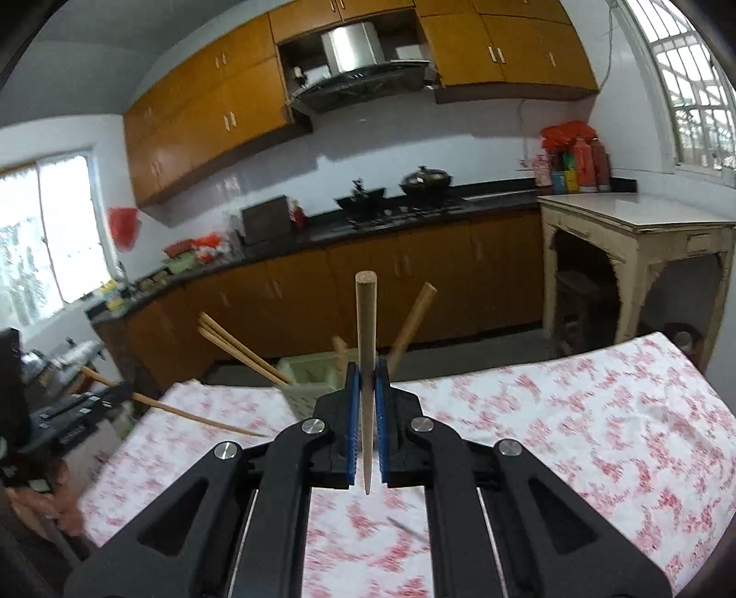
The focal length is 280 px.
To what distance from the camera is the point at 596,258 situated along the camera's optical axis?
3.925 feet

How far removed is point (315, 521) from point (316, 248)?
135.6cm

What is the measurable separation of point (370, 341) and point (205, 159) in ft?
6.813

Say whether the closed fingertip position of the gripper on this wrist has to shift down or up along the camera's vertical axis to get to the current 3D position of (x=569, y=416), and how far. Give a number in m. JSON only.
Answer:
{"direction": "down", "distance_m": 0.141}

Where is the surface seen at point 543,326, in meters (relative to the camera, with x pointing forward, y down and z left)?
(1.495, 0.167, -1.071)

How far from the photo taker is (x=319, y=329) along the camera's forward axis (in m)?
1.701

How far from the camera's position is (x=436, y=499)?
5.2 centimetres

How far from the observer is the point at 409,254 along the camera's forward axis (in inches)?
56.63

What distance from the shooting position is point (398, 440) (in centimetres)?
7.6

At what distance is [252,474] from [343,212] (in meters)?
2.006

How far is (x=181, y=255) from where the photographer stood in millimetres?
1978

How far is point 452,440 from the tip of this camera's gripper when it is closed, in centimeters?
6.3

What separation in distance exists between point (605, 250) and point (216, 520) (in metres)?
1.057

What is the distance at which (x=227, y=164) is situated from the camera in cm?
185.4

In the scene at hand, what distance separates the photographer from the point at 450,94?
1.360m

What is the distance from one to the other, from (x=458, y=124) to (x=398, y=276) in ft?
3.789

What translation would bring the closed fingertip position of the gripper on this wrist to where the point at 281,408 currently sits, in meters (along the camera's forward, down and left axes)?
(0.375, 0.175, 0.168)

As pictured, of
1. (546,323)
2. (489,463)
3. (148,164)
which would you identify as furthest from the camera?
(148,164)

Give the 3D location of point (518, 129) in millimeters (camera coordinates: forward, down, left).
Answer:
(1517, -1180, -1053)

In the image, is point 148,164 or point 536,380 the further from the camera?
point 148,164

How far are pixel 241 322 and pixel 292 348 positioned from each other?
0.389 metres

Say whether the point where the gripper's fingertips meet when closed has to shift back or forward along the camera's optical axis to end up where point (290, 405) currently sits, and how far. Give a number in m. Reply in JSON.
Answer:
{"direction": "forward", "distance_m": 0.223}

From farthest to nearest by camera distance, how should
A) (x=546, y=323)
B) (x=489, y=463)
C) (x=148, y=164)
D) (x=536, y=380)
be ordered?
(x=148, y=164)
(x=546, y=323)
(x=536, y=380)
(x=489, y=463)

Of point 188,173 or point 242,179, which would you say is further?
point 242,179

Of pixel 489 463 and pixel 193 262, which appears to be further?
pixel 193 262

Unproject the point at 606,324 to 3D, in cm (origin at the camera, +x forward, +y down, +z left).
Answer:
(99.6, 11.9, -114.0)

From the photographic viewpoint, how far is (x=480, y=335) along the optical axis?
1.626 meters
